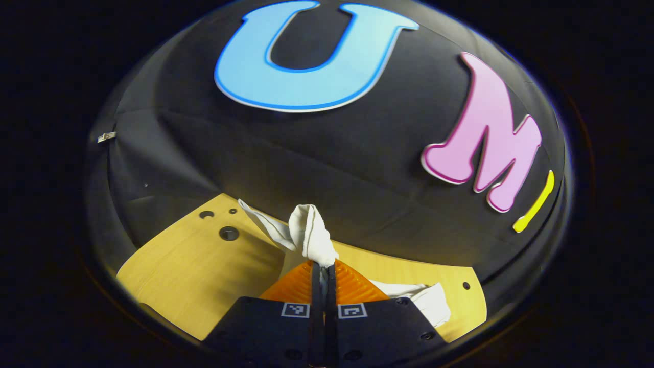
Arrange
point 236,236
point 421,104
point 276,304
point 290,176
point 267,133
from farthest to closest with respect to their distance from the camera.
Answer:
point 236,236
point 290,176
point 267,133
point 421,104
point 276,304

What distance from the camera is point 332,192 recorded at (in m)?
0.308

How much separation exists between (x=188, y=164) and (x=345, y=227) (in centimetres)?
49.7

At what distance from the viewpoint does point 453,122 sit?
17.4 centimetres

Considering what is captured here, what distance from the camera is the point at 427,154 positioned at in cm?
21.5

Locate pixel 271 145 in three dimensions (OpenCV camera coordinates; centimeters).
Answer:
(-9.8, -8.2, 27.1)

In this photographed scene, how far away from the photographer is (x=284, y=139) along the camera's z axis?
0.844ft

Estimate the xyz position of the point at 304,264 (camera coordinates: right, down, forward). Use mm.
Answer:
(-18, 72, 118)

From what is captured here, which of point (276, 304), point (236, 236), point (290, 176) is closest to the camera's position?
point (276, 304)

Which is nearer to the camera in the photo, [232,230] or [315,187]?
[315,187]

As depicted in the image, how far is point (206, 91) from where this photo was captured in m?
0.211

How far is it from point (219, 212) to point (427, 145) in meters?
0.531

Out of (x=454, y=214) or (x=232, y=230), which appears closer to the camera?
(x=454, y=214)

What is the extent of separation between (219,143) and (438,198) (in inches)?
18.38

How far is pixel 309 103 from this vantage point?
207mm

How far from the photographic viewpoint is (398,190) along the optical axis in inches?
10.61

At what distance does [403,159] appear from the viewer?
234 millimetres

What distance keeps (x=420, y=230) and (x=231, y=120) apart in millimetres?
476

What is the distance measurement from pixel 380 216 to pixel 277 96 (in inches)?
12.38

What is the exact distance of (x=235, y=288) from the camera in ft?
0.736

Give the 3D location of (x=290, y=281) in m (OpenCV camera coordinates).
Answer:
(-0.024, 0.071, 0.089)

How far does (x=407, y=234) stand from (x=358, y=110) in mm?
320

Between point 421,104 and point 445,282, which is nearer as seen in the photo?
point 421,104
